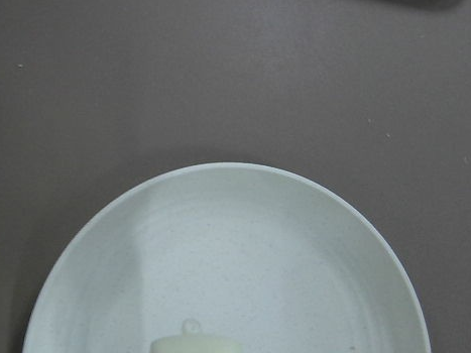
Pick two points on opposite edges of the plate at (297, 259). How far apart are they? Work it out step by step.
Actual span ≈ 18.1 cm
Opposite edges: (45, 281), (409, 281)
Apparent span = 409 - 45 = 364 px
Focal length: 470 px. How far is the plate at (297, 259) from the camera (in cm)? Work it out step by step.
Depth = focal length * actual span / apparent span = 470 * 18.1 / 364 = 23.4 cm
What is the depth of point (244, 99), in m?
0.28
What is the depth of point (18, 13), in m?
0.27
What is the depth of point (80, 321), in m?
0.23
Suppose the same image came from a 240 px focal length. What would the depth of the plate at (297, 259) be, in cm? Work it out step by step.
Depth = focal length * actual span / apparent span = 240 * 18.1 / 364 = 11.9 cm
